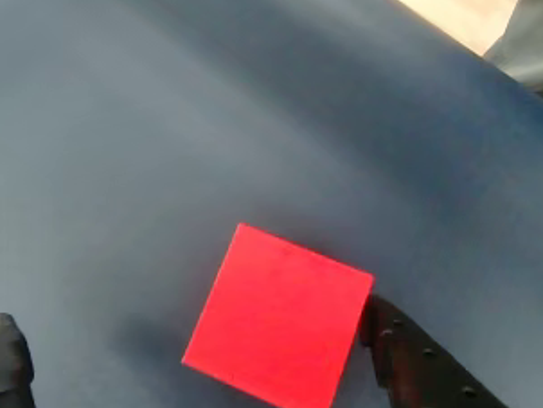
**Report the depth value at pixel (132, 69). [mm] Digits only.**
150

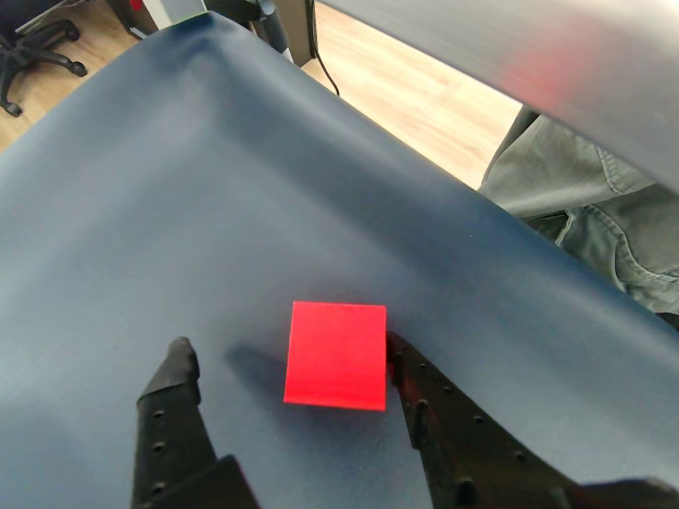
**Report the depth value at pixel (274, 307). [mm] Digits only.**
137

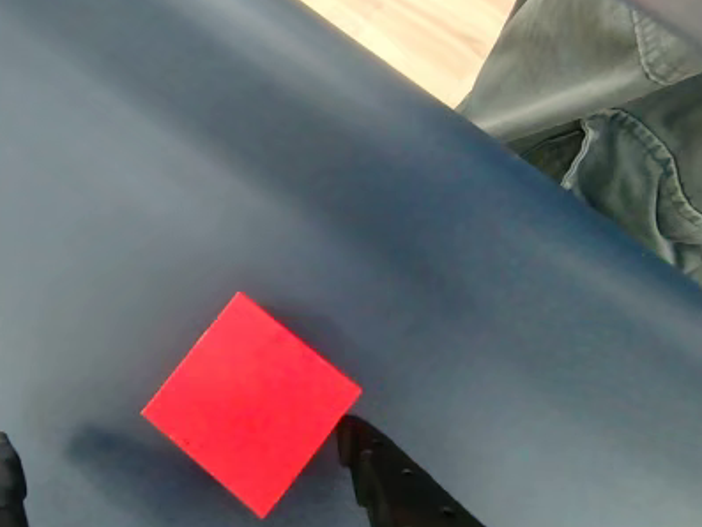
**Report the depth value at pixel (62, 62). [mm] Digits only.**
136

